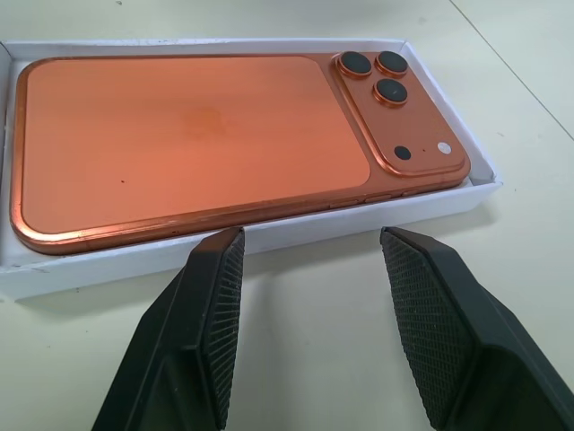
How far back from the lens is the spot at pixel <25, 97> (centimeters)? 11.0
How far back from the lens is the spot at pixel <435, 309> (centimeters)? 6.7
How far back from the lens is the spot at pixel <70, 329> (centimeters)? 9.8
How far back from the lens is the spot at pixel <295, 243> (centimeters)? 12.3
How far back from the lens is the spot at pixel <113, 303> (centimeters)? 10.3
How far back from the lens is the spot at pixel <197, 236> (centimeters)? 9.9
